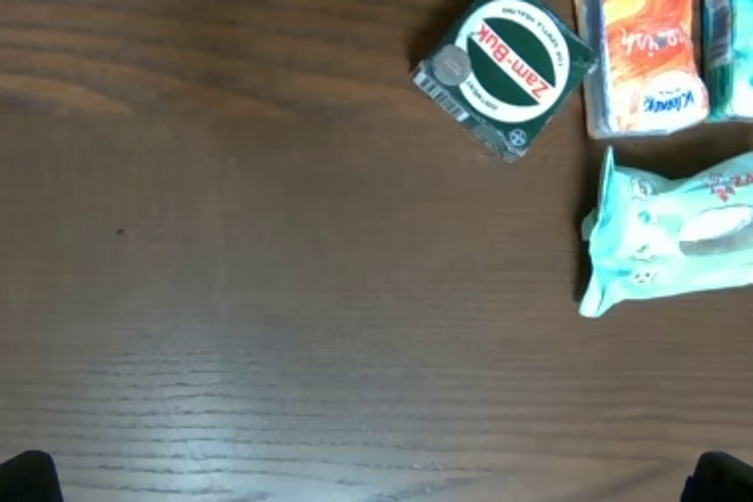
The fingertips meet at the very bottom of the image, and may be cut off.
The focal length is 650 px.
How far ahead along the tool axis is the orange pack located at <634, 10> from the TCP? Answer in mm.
about 248 mm
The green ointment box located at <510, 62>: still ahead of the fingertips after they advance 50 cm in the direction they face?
no
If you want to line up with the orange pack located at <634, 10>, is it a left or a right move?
right
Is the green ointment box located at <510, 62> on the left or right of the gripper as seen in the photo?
right
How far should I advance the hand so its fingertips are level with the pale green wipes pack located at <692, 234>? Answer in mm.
about 206 mm
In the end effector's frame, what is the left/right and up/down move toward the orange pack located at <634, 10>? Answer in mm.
right: 124 mm / up: 45 mm
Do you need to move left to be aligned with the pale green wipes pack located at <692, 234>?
no
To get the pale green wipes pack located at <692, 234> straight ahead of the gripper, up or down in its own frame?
down
